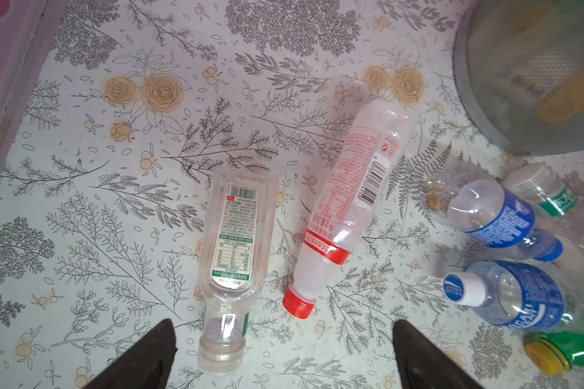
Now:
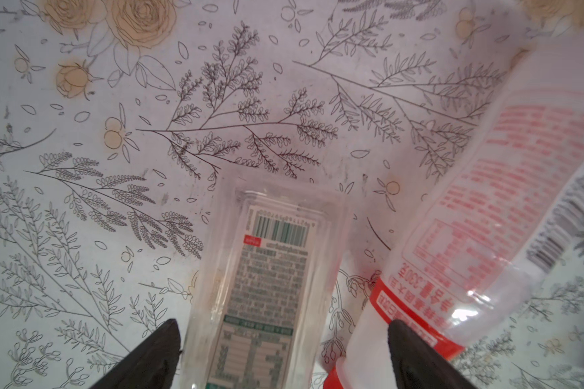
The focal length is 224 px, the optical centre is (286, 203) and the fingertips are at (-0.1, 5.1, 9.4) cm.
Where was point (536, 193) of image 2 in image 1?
[359, 170]
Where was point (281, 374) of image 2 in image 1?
[249, 262]
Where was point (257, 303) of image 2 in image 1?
[234, 227]
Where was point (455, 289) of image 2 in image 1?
[333, 218]
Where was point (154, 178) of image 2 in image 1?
[172, 184]
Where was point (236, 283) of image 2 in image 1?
[224, 218]
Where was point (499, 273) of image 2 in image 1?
[349, 207]
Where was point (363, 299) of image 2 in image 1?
[301, 244]
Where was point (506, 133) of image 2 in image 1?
[349, 146]
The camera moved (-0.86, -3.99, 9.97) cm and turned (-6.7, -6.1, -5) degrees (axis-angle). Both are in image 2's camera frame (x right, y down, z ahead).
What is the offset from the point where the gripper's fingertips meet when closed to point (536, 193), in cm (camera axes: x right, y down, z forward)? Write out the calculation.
In image 1: (359, 170)
Lens distortion: small
Without the rotation = (359, 170) rotated by (6.7, 6.1, 5) degrees = (393, 149)
Shift in x = 393 - 536 = -143 px
Pixels from centre = 393 - 286 = 107 px
Depth = (focal length * move right - pixels from centre * move ahead) / shift = (224 * (-0.86) - 107 * 9.97) / (-143) = (-192.64 - 1066.79) / (-143) = -1259.43 / (-143) = 8.8 cm
Right of the camera = (x - centre x) * depth / focal length = (536 - 286) * 8.8 / 224 = 9.8 cm
Down from the camera = (y - centre y) * depth / focal length = (193 - 203) * 8.8 / 224 = -0.4 cm
Offset = (right, down, depth) - fingertips = (9.8, -0.4, 8.8) - (-0.1, 5.1, 9.4) = (9.9, -5.5, -0.6) cm
Between the fingers? no
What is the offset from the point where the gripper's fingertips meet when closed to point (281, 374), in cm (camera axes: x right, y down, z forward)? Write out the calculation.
In image 1: (249, 262)
Lens distortion: small
Without the rotation = (249, 262) rotated by (6.7, 6.1, 5) degrees = (270, 232)
Shift in y = 232 - 374 = -142 px
Pixels from centre = 232 - 203 = 29 px
Depth = (focal length * move down - pixels from centre * move ahead) / shift = (224 * (-3.99) - 29 * 9.97) / (-142) = (-893.76 - 289.13) / (-142) = -1182.89 / (-142) = 8.3 cm
Right of the camera ≈ -0.1 cm
Down from the camera ≈ 5.9 cm
Offset = (right, down, depth) - fingertips = (-0.1, 5.9, 8.3) - (-0.1, 5.1, 9.4) = (0.0, 0.8, -1.1) cm
Between the fingers? yes
